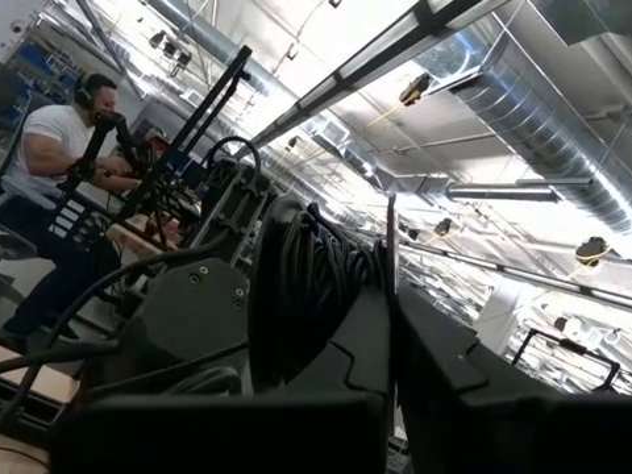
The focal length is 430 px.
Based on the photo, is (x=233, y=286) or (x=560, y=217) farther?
(x=560, y=217)

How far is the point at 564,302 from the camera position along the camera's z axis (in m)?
4.54

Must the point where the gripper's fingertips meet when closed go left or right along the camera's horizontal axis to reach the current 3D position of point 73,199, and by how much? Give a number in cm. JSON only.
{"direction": "left", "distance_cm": 113.3}

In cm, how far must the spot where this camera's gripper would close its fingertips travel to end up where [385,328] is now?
3.1

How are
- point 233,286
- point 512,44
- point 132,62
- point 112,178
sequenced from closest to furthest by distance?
point 233,286 → point 112,178 → point 512,44 → point 132,62

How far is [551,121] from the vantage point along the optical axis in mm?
2703

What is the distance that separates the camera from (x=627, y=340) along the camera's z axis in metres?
4.38

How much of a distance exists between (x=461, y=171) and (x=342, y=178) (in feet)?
4.89

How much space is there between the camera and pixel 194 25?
4.59 meters

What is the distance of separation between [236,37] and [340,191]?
84.20 inches

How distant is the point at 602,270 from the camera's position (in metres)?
3.93

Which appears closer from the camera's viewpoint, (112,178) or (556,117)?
(112,178)

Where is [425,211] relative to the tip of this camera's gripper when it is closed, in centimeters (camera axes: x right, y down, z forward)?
(139.2, -34.8, 525.8)

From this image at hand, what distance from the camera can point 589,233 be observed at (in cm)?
374.0

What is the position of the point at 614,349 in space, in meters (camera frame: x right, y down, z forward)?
(3.268, 1.234, 4.426)

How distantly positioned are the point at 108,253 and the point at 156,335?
214.5cm

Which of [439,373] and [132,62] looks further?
[132,62]

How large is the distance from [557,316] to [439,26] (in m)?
3.82

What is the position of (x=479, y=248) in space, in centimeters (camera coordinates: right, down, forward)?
(203.9, 13.7, 516.2)

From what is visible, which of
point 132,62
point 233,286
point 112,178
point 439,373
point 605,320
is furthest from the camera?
point 132,62

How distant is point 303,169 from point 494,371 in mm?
5389

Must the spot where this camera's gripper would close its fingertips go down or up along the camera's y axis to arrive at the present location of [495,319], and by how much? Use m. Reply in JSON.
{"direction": "down", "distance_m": 0.929}

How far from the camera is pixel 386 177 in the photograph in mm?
5436

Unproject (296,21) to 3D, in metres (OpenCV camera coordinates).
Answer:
(-0.169, -1.964, 3.878)

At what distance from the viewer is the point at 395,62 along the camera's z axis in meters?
2.46

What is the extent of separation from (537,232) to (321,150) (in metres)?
2.70

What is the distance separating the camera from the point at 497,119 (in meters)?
2.80
